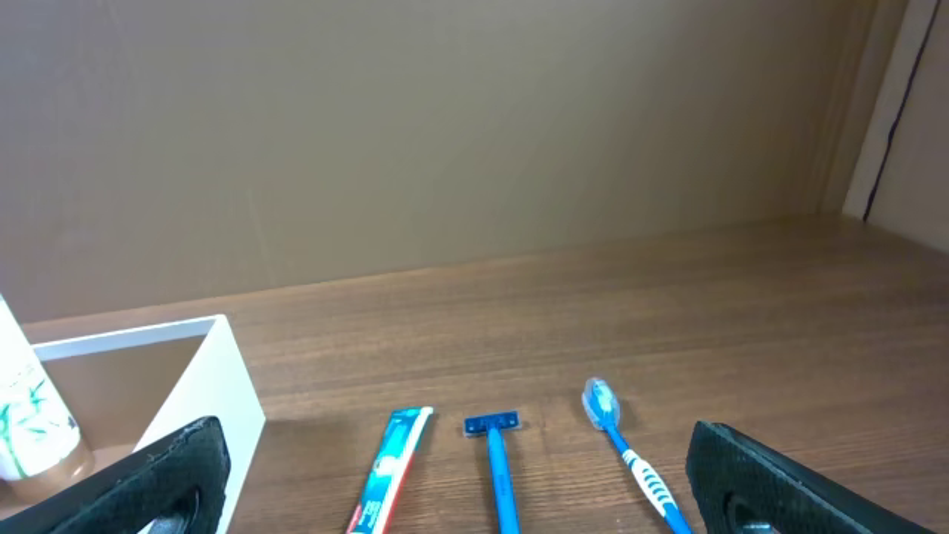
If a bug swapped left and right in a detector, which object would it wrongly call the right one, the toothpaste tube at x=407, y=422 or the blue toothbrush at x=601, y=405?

the toothpaste tube

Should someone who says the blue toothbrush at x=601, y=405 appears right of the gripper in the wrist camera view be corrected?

no

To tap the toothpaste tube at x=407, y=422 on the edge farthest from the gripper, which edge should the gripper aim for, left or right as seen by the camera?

left

